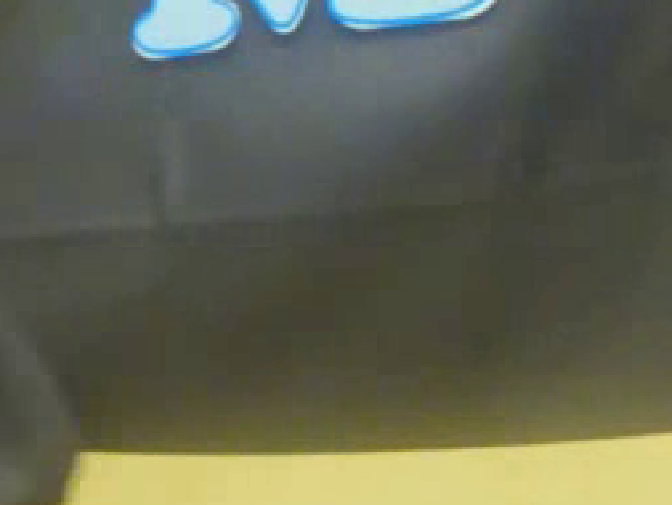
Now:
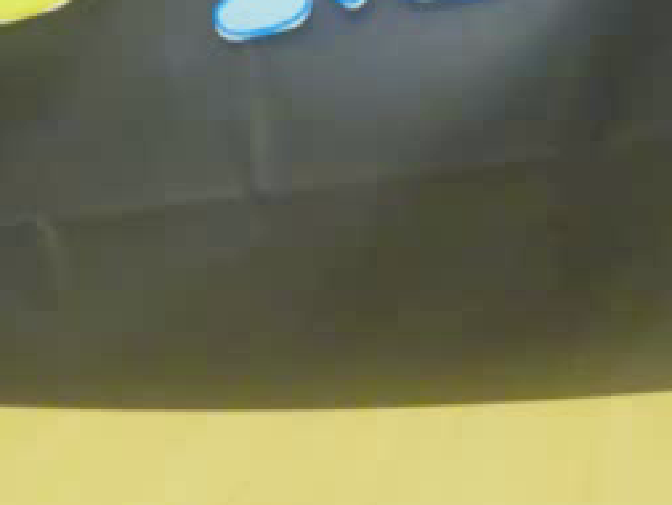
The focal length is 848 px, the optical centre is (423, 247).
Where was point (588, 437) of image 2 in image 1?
[522, 489]
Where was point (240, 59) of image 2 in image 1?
[156, 79]
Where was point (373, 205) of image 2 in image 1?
[288, 241]
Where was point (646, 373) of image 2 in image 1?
[563, 419]
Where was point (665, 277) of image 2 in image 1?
[587, 323]
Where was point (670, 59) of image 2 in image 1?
[606, 103]
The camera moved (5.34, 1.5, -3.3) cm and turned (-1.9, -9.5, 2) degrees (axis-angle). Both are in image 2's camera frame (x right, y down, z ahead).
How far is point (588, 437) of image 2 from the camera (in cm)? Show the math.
In image 1: (522, 489)
Lens distortion: too large to triangulate
Depth ≈ 60.8 cm
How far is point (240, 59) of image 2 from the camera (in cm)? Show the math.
In image 1: (156, 79)
Lens distortion: too large to triangulate
Depth ≈ 81.5 cm
